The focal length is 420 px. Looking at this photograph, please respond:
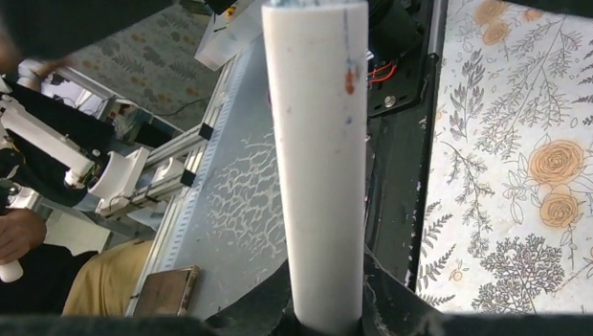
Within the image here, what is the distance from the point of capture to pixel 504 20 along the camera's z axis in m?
0.42

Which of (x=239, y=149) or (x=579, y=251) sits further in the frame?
(x=239, y=149)

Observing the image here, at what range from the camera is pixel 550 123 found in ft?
1.06

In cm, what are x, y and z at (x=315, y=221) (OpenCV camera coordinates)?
(0.3, 1.0, 7.4)

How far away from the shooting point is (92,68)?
2140 millimetres

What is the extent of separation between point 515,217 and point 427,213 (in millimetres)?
82

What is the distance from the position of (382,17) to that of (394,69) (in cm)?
6.2

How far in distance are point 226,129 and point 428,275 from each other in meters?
0.56

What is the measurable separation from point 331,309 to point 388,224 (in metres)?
0.33

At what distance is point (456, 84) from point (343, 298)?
393mm

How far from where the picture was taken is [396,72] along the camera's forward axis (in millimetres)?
491

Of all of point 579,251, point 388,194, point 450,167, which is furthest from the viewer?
point 388,194

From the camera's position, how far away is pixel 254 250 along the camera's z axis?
1.781 feet

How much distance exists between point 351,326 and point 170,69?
8.095 ft

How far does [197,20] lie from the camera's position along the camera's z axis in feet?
8.41

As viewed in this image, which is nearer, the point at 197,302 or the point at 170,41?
the point at 197,302

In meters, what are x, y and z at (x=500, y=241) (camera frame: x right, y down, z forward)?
(0.159, 0.057, 0.305)

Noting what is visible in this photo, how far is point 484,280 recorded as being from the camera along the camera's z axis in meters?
0.30

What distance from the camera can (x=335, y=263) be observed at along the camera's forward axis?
78 millimetres

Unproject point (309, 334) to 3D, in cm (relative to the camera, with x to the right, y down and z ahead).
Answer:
(0.3, 3.5, 8.6)

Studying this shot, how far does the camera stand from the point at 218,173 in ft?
2.43

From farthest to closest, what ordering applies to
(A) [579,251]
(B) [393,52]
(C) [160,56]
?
(C) [160,56] > (B) [393,52] > (A) [579,251]

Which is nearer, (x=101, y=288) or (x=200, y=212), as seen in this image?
(x=200, y=212)
